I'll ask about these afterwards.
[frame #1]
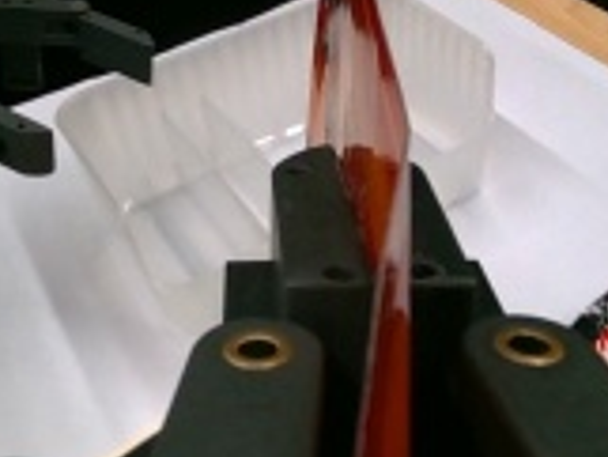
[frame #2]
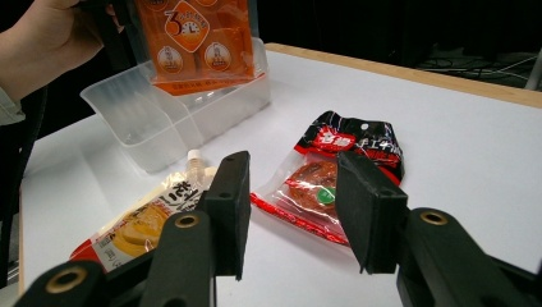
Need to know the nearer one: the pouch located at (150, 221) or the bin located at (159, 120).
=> The pouch
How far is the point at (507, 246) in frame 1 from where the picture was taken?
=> 482 millimeters
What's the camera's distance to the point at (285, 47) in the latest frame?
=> 670 millimeters
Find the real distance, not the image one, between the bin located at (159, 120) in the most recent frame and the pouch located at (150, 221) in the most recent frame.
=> 234 millimeters
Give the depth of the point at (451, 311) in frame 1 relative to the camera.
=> 80 millimeters
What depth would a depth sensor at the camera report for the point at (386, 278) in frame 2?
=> 197 millimeters
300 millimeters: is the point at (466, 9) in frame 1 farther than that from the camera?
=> Yes
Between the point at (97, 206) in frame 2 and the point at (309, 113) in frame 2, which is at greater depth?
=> The point at (309, 113) in frame 2
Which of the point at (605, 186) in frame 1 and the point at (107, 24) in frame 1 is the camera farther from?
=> The point at (605, 186) in frame 1
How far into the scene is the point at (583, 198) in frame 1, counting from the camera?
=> 503 millimeters
